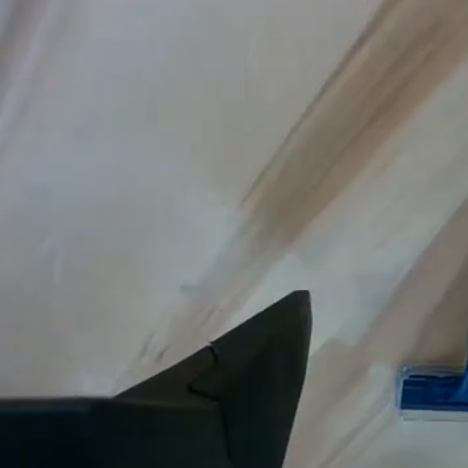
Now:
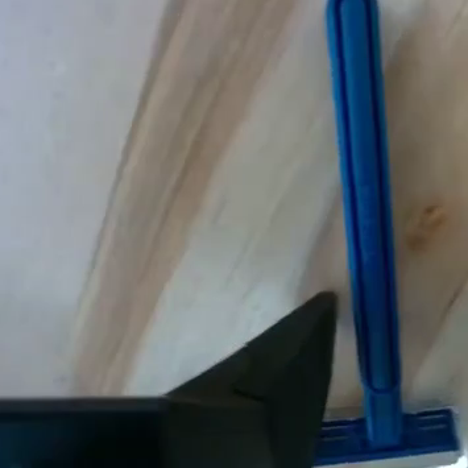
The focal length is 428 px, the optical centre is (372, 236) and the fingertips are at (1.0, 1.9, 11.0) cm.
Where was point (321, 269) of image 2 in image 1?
[452, 233]
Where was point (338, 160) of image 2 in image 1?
out of view
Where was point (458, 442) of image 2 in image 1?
out of view
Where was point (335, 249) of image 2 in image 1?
out of view
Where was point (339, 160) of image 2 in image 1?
out of view
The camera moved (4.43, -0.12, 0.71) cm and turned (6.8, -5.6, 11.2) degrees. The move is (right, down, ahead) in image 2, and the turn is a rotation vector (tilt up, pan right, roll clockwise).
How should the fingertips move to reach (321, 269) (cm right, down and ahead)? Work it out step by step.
In image 1: (452, 233)
Lens distortion: small
With the camera's turn undone = (452, 233) rotated by (-6.8, 5.6, -11.2) degrees = (499, 264)
Disparity in x = 499 - 321 = 178 px
Pixels from centre = 499 - 372 = 127 px
Depth = (focal length * move right - pixels from centre * move ahead) / disparity = (428 * 4.43 - 127 * 0.71) / 178 = (1896.04 - 90.17) / 178 = 1805.87 / 178 = 10.1 cm
Right of the camera = (x - centre x) * depth / focal length = (321 - 372) * 10.1 / 428 = -1.2 cm
Down from the camera = (y - centre y) * depth / focal length = (269 - 236) * 10.1 / 428 = 0.8 cm
From the fingertips = (right, down, depth) - fingertips = (-1.2, 0.8, 10.1) - (1.0, 1.9, 11.0) = (-2.2, -1.1, -0.9) cm
Between the fingers? maybe
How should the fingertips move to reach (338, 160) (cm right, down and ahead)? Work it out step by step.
In image 1: out of view, so can't triangulate
Depth: about 9.0 cm
Right of the camera = (x - centre x) * depth / focal length = (338 - 372) * 9.0 / 428 = -0.7 cm
Down from the camera = (y - centre y) * depth / focal length = (160 - 236) * 9.0 / 428 = -1.6 cm
From the fingertips = (right, down, depth) - fingertips = (-0.7, -1.6, 9.0) - (1.0, 1.9, 11.0) = (-1.7, -3.5, -2.0) cm
Between the fingers? no
